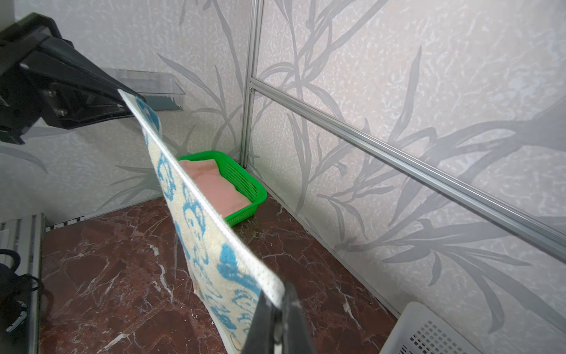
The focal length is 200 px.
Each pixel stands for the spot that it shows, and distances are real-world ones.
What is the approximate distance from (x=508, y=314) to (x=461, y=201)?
242 mm

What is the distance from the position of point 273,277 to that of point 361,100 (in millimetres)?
558

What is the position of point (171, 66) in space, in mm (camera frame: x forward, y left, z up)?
(653, 341, 343)

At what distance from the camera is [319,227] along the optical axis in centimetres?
77.0

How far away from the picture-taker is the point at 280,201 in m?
0.868

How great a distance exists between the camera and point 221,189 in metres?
0.798

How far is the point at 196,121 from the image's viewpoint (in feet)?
2.628

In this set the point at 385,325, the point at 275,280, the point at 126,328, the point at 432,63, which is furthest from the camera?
the point at 385,325

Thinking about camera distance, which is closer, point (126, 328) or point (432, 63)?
point (432, 63)

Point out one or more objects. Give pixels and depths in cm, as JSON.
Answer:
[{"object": "pink towel", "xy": [214, 186], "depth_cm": 80.6}]

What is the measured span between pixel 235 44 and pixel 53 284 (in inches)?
33.45

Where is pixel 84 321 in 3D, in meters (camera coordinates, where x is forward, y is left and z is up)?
(0.443, 0.426, -0.298)

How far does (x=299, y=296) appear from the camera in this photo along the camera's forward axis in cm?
56.9

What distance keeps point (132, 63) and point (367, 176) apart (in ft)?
2.478

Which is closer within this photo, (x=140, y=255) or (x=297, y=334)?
(x=297, y=334)

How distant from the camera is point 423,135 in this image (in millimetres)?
453

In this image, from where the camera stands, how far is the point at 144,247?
1.962 ft

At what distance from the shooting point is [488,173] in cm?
38.9
